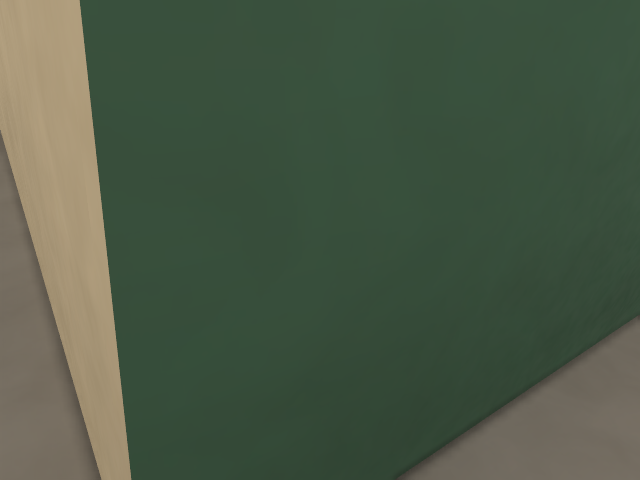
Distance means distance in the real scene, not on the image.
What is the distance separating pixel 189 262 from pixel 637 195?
4.531 ft

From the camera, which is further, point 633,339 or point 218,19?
point 633,339

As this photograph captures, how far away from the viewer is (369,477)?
3.554ft

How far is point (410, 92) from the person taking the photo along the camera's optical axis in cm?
59.0

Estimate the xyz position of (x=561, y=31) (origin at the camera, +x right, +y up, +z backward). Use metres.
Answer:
(0.399, 0.344, -0.729)

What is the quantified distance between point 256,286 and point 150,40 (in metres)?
0.315

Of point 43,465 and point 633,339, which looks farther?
point 633,339

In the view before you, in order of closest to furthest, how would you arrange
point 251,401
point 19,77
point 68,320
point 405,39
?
point 405,39 < point 251,401 < point 19,77 < point 68,320

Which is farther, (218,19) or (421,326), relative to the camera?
(421,326)

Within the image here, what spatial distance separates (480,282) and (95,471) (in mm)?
1045

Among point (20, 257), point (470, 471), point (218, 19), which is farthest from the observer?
point (20, 257)

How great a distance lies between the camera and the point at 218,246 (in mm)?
519

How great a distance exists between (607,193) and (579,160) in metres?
0.269

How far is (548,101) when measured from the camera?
801 millimetres

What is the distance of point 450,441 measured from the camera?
1.320 m

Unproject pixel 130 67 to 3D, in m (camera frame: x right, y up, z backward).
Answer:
(-0.164, 0.149, -0.383)

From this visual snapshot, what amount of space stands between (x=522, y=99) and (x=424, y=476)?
3.282 ft

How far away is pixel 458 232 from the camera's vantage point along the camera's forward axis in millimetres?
820

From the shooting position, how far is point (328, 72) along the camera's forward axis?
1.646ft

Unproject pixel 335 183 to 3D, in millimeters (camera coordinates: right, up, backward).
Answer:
(20, 75, -584)

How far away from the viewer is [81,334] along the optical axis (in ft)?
2.746

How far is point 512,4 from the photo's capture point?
2.070 feet

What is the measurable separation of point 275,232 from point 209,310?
128 millimetres
